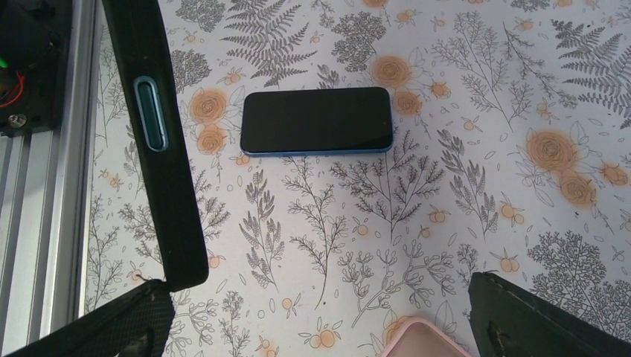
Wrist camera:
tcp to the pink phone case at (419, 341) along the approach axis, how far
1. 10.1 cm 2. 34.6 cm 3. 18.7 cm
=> 1. 10.1 cm
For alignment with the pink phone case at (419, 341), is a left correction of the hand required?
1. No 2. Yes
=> 1. No
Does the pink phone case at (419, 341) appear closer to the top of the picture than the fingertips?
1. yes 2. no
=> 2. no
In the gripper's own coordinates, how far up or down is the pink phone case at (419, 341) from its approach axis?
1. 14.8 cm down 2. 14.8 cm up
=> 1. 14.8 cm down
